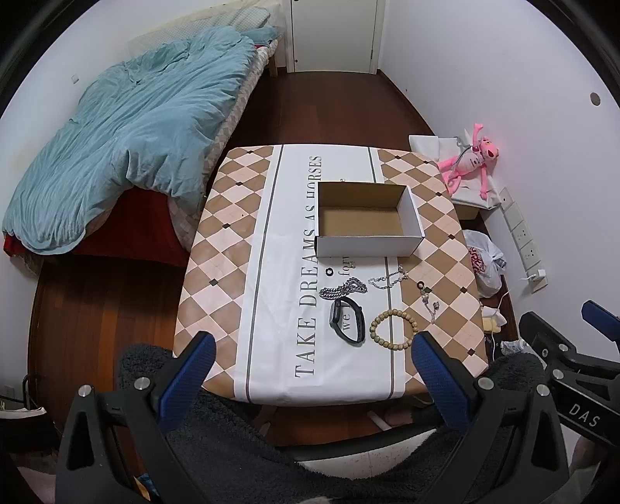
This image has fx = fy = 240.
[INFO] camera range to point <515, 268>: 711 millimeters.
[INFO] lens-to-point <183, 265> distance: 690 millimeters.
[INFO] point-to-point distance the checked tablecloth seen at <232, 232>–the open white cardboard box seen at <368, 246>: 262 millimeters.
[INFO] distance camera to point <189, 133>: 447 millimeters.
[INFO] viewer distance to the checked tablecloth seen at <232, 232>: 450 millimeters.
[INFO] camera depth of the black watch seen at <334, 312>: 361 millimeters.
